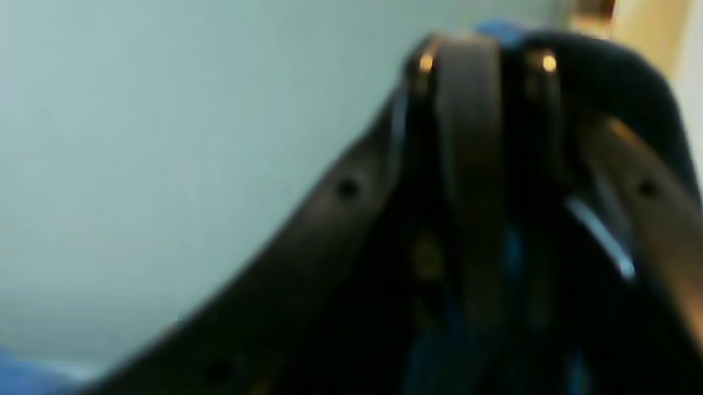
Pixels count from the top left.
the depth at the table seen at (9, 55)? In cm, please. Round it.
Depth: 56 centimeters.
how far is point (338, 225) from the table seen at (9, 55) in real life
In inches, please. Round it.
approx 21 inches
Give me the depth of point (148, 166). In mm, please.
Roughly 592 millimeters from the viewpoint.
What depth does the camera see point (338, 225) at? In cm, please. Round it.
8 centimeters.
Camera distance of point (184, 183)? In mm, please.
I'd say 595 millimeters.
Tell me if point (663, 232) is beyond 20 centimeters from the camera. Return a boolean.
False
